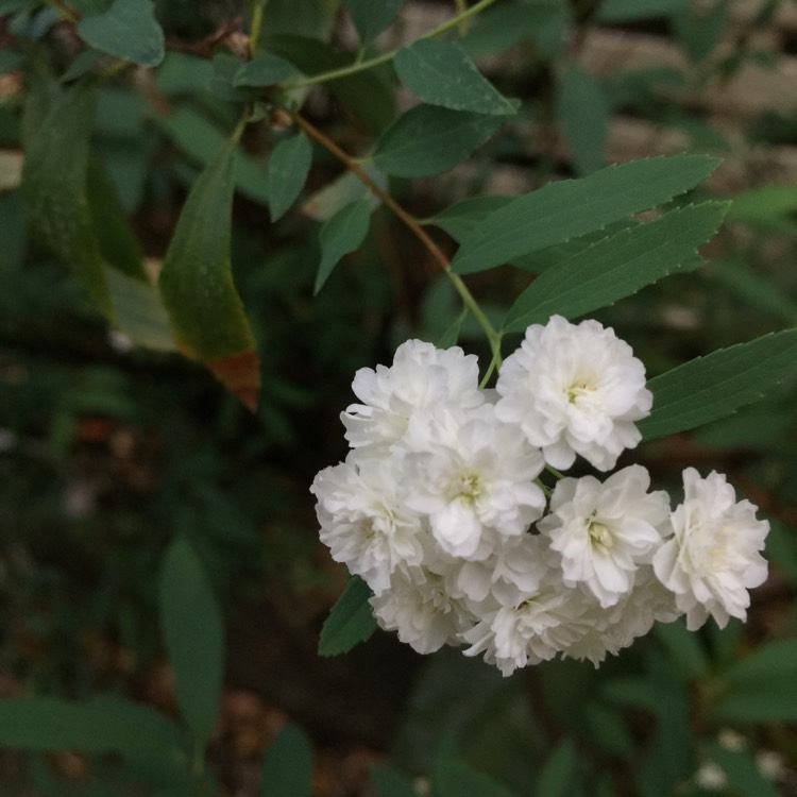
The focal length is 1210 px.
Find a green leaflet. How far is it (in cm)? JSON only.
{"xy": [209, 283], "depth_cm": 14.6}
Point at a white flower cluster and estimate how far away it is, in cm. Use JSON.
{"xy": [499, 518], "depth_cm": 11.2}
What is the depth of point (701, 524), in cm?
11.7
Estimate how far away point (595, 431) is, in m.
0.113
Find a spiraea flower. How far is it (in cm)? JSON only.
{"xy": [712, 550], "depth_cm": 11.8}
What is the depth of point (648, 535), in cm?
11.6
